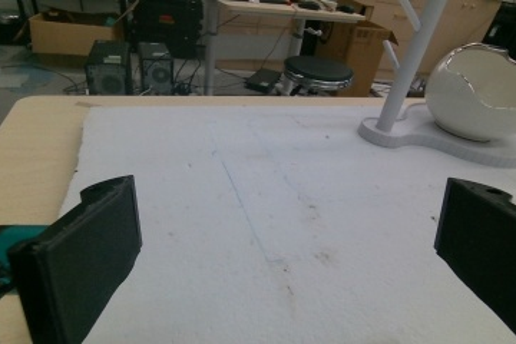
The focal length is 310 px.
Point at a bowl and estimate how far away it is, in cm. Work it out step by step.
Position in the image: (492, 95)
Edge pixels: (457, 135), (511, 59)
Apparent span = √((511 − 457)² + (135 − 59)²) = 93 px
Actual span ≈ 12.9 cm
Distance from the camera = focal length × actual span / apparent span = 310 × 12.9 / 93 = 43.0 cm
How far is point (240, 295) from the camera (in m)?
0.197
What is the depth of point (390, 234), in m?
0.264
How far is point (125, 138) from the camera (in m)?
0.334
